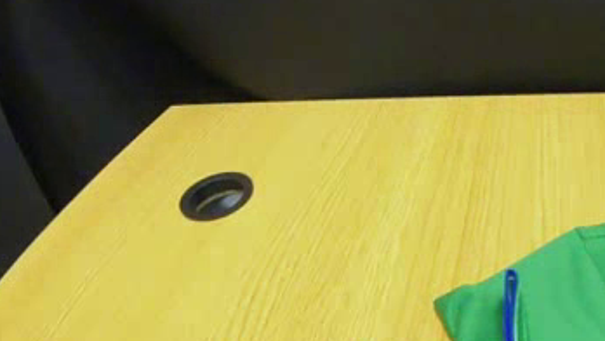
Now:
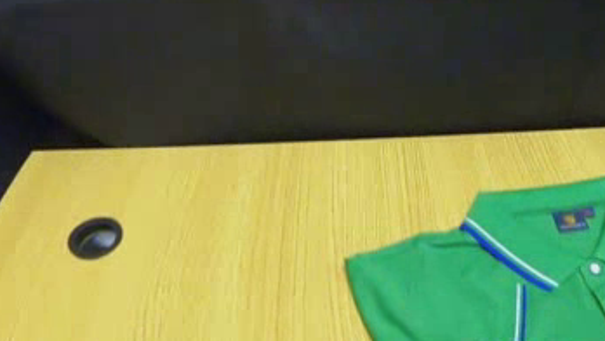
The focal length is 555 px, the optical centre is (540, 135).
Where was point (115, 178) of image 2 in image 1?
[259, 130]
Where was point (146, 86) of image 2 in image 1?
[308, 22]
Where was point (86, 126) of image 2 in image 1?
[238, 77]
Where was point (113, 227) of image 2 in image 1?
[243, 185]
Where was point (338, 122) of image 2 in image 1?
[552, 71]
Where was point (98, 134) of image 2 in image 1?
[252, 87]
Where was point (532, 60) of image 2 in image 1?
out of view
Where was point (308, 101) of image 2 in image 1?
[514, 42]
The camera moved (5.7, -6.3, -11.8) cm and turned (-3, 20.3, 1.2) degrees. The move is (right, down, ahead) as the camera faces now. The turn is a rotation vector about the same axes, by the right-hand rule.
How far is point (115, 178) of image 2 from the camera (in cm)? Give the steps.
In image 1: (259, 130)
Lens distortion: too large to triangulate
Depth ≈ 41.6 cm
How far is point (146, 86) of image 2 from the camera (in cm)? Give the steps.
In image 1: (308, 22)
Lens distortion: too large to triangulate
Depth ≈ 43.0 cm
